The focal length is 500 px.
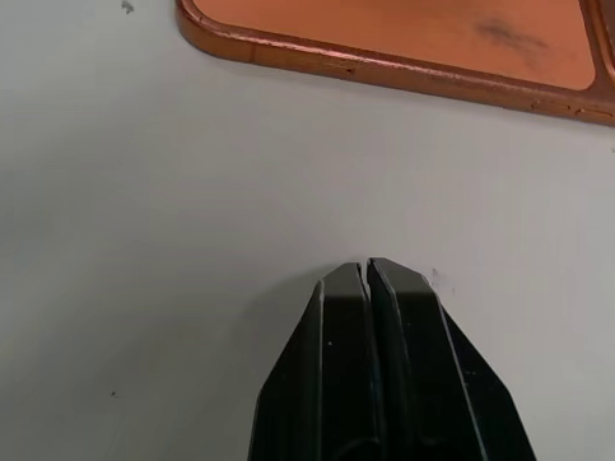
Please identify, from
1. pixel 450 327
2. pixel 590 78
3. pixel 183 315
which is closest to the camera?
pixel 450 327

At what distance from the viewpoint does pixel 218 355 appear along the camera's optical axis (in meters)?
0.094

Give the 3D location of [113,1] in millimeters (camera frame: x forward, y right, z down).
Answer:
(116, -44, -52)

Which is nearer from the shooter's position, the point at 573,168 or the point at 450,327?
the point at 450,327

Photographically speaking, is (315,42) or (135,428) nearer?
(135,428)

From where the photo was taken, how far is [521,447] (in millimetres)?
57

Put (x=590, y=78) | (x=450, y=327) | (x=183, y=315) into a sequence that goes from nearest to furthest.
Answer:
(x=450, y=327) → (x=183, y=315) → (x=590, y=78)

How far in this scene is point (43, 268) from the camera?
0.311ft

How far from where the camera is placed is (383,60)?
0.390 ft

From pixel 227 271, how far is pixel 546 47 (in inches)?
4.15

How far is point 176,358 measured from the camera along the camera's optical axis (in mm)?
92

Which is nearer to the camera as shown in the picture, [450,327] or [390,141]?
[450,327]

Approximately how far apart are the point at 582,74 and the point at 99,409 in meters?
0.140

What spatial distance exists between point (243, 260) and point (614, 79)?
11.3 cm

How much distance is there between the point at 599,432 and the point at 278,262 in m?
0.077

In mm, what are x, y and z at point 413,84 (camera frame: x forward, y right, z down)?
(123, 26, -36)

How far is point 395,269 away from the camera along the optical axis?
0.276 ft

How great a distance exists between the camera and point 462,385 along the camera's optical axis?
62 millimetres

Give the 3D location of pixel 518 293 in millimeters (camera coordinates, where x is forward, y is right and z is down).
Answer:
(110, 47, 14)

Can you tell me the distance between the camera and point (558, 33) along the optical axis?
136 mm

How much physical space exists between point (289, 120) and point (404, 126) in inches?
1.07

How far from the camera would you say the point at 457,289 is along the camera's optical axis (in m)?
0.107
